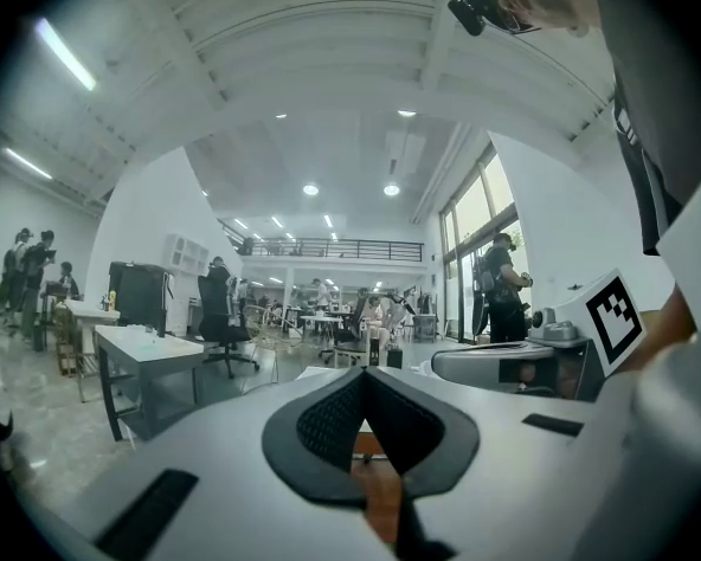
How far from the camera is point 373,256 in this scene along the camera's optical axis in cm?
647.2

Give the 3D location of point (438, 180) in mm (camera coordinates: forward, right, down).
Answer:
(4448, 2518, -2917)

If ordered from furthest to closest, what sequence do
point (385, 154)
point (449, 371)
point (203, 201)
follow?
1. point (385, 154)
2. point (203, 201)
3. point (449, 371)

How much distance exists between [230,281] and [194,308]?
5.906ft

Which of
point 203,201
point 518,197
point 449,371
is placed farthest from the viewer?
point 203,201

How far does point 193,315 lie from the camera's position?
281.4cm

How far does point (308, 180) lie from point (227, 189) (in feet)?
11.817

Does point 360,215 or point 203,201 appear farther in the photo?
point 360,215

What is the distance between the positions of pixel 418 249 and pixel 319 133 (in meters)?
5.003

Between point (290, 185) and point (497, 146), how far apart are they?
626.3 cm

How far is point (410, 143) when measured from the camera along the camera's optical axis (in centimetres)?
387.6

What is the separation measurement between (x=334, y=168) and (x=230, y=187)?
14.498ft

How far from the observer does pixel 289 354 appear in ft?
8.607

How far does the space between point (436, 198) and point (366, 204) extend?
2.563 metres

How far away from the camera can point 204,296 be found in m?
1.605

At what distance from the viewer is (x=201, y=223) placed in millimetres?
3360

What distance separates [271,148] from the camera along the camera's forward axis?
450.0cm

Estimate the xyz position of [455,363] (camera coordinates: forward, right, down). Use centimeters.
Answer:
(13.1, 8.9, 7.2)

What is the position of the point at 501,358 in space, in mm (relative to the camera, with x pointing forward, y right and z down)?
(107, 118, 61)

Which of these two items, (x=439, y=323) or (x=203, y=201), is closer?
(x=203, y=201)

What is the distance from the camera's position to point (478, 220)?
3574 millimetres

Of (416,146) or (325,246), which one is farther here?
(325,246)

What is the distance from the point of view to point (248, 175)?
218.53 inches
